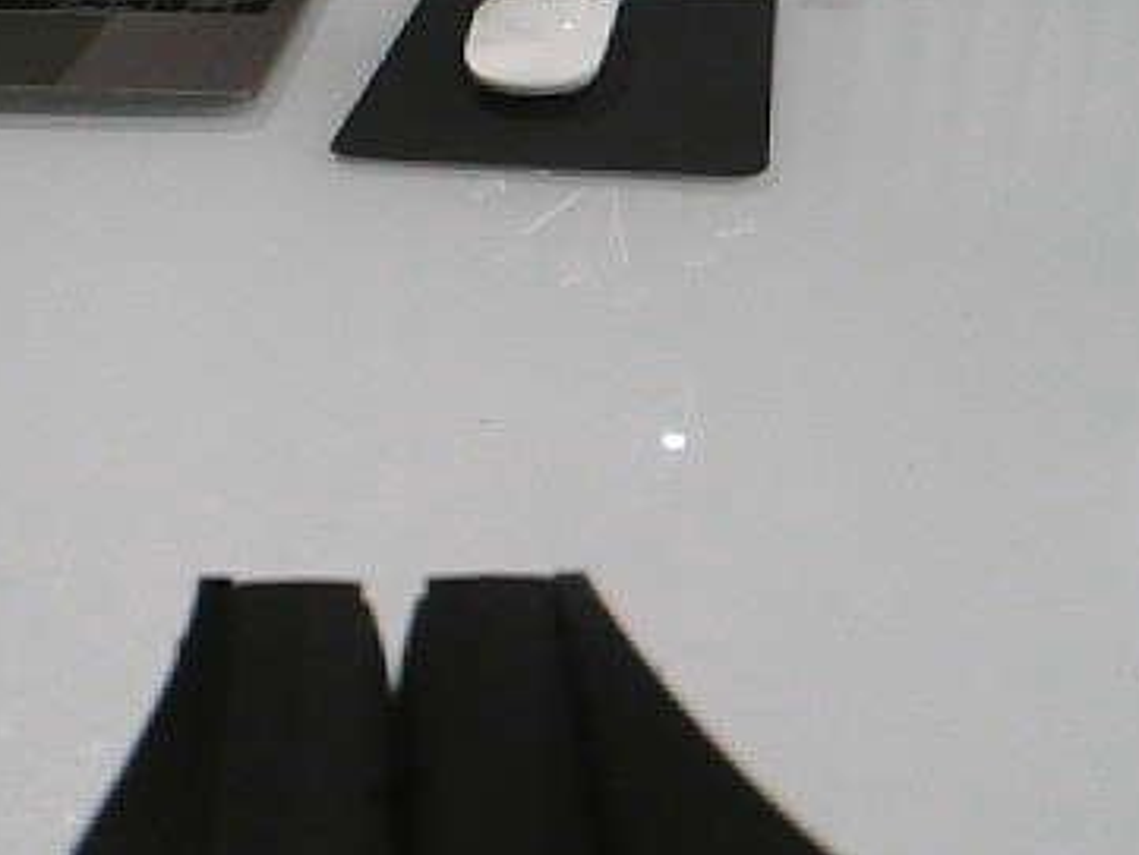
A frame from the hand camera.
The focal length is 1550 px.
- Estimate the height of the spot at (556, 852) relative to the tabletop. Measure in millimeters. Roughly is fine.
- 180 mm.
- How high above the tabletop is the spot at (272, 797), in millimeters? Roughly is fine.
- 182 mm.
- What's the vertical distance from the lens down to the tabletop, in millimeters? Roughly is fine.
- 253 mm.
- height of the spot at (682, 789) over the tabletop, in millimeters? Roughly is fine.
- 183 mm.
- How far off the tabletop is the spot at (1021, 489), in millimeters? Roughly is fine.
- 0 mm.
